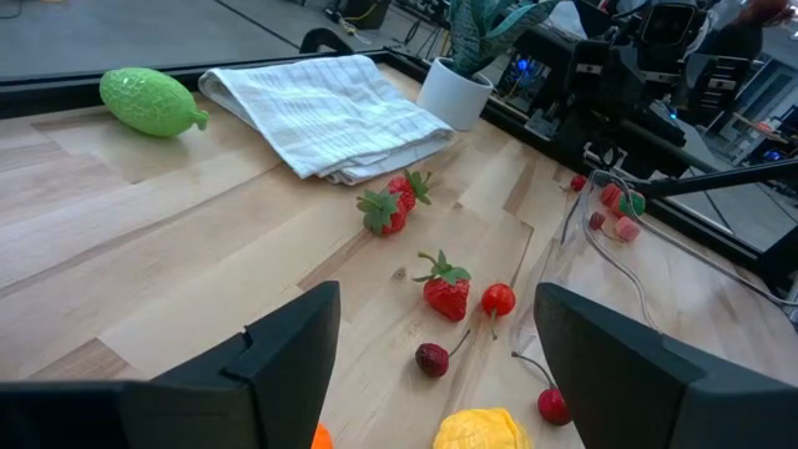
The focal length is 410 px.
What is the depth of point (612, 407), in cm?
7.4
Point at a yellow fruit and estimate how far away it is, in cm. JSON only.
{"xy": [478, 429], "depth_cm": 19.2}
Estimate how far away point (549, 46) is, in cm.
65.1
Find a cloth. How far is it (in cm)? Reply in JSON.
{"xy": [314, 89], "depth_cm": 45.1}
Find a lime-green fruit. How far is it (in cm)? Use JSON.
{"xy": [145, 97], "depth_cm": 28.9}
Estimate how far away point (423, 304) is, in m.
0.269
